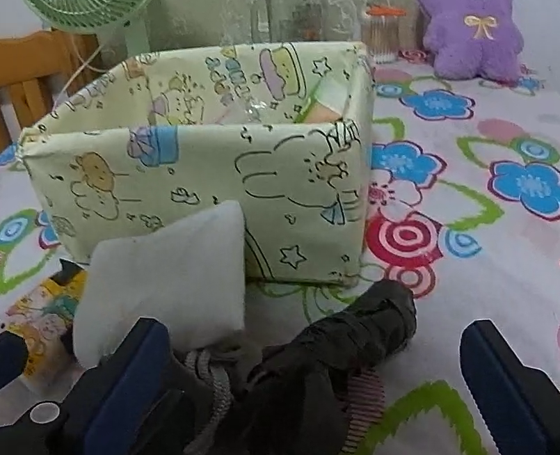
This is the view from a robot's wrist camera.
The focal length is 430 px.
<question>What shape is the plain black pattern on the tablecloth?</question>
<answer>It's not plain black; it has colourful flowers.</answer>
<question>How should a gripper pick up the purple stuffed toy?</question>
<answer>Squeeze its soft body gently.</answer>
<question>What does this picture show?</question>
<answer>A cartoon-print box sits on a flowery tablecloth, with a white item and a dark bundle in front of it and a purple plush toy behind.</answer>
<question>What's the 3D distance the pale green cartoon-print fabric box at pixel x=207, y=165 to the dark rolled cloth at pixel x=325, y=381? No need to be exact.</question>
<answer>Around 0.11 m.</answer>
